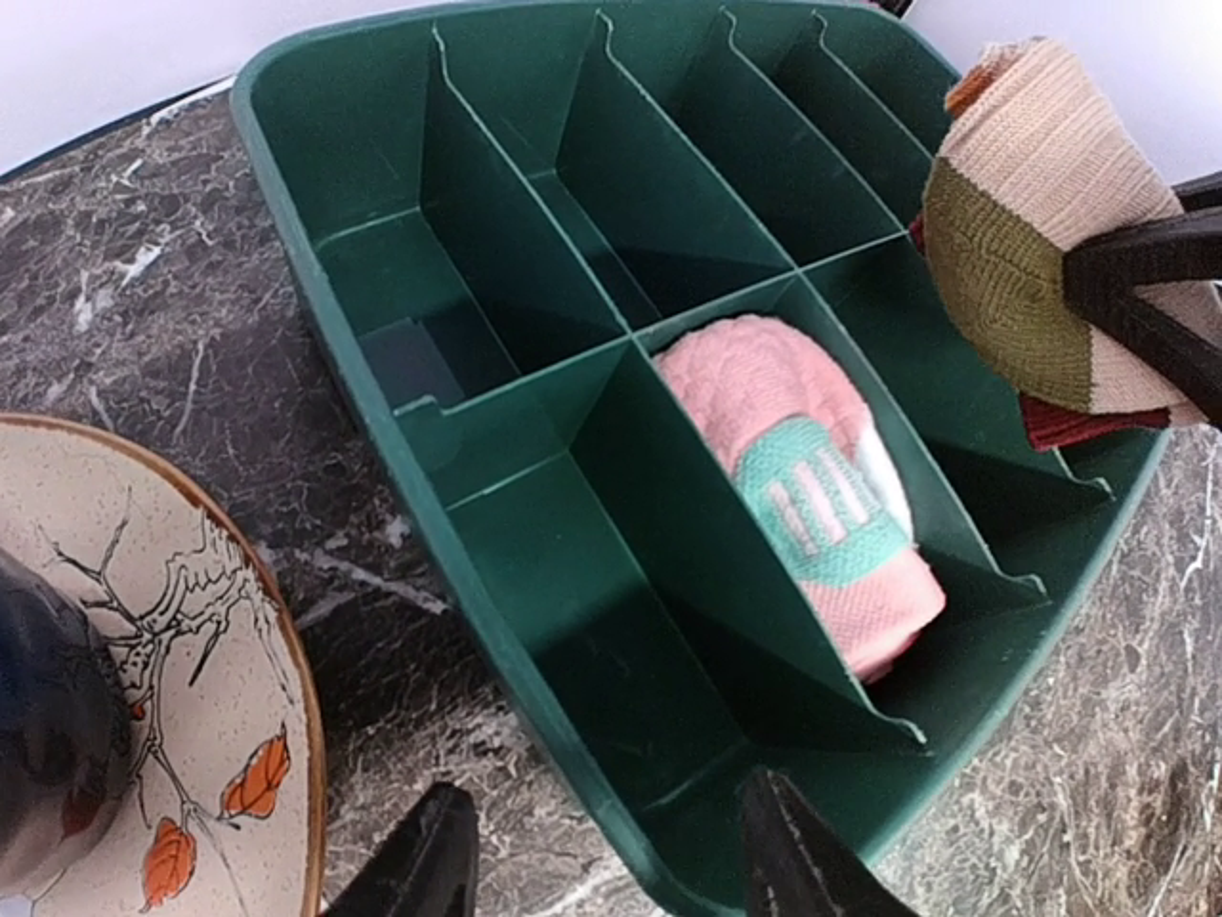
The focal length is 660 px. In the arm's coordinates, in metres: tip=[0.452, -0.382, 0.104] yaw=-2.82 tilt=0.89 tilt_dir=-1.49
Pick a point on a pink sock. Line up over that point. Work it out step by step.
Pink sock: pixel (783, 419)
Where the gripper would land: (604, 801)
Gap right in the picture: about 0.052 m
Gap up in the picture: about 0.082 m
Picture right, in the arm's axes = (cos(yaw), sin(yaw)) = (cos(-2.82), sin(-2.82)) = (-0.949, -0.316)
Picture up, in the arm's axes = (-sin(yaw), cos(yaw)) = (0.316, -0.949)
Move = gap right * picture right + gap up * picture up = 0.052 * (-0.949, -0.316) + 0.082 * (0.316, -0.949) = (-0.023, -0.094) m
Goal = tip + move = (0.452, -0.382) + (-0.023, -0.094) = (0.429, -0.476) m
Length of the move = sqrt((-0.023)^2 + (-0.094)^2) = 0.097 m
Lined up already (within 0.02 m)? 0.097 >= 0.02, so no
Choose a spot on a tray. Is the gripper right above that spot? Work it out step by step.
Tray: pixel (520, 191)
Where the gripper would land: (604, 801)
Gap right in the picture: about -0.016 m
Gap up in the picture: about 0.139 m
Picture right, in the arm's axes = (cos(yaw), sin(yaw)) = (cos(-2.82), sin(-2.82)) = (-0.949, -0.316)
Picture up, in the arm's axes = (-sin(yaw), cos(yaw)) = (0.316, -0.949)
Move = gap right * picture right + gap up * picture up = -0.016 * (-0.949, -0.316) + 0.139 * (0.316, -0.949) = (0.059, -0.127) m
Goal = tip + move = (0.452, -0.382) + (0.059, -0.127) = (0.511, -0.509) m
Length of the move = sqrt(0.059^2 + (-0.127)^2) = 0.140 m
Lined up (within 0.02 m)? 0.140 >= 0.02, so no
